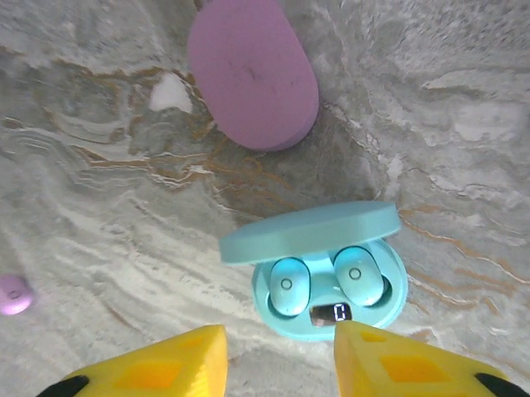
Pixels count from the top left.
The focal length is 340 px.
After mirroring the image left-to-right, on which side of the gripper, left or right, would the pink earbud at (15, 296) sit? Answer: right
Viewing the camera frame correctly, on which side of the gripper is the pink earbud at (15, 296), right or left? Answer: left
